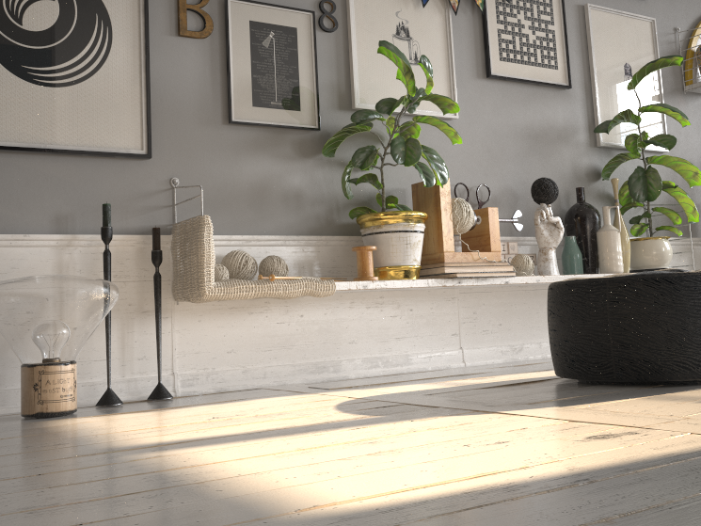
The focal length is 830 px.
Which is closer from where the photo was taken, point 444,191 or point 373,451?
point 373,451

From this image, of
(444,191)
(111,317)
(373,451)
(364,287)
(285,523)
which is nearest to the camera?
(285,523)

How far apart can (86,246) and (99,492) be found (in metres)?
1.74

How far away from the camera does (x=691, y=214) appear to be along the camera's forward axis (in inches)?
168

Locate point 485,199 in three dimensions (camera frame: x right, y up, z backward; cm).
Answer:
(65, 31, -401)

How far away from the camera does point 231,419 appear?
2.29 m

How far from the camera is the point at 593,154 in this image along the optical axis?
14.6 ft

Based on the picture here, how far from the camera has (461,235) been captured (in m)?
3.83

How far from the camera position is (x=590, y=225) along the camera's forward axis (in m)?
4.12

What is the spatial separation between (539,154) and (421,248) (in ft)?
3.84

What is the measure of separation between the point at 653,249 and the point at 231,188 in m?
2.23

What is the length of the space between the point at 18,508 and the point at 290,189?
2.27m

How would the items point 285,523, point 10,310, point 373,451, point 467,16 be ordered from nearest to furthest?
point 285,523 → point 373,451 → point 10,310 → point 467,16

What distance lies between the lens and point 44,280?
2497mm

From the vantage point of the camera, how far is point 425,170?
3.36 metres

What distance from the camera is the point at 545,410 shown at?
6.81 ft

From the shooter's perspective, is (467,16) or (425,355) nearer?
(425,355)

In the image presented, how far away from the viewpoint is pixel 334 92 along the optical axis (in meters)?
3.61

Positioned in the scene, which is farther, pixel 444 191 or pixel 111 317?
pixel 444 191

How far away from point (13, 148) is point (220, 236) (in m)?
0.81

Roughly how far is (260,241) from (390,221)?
1.74 feet

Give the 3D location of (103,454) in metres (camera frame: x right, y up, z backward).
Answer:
(-0.52, -0.40, -1.80)

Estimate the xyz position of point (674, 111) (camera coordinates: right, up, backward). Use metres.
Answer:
(1.67, 0.78, -4.24)
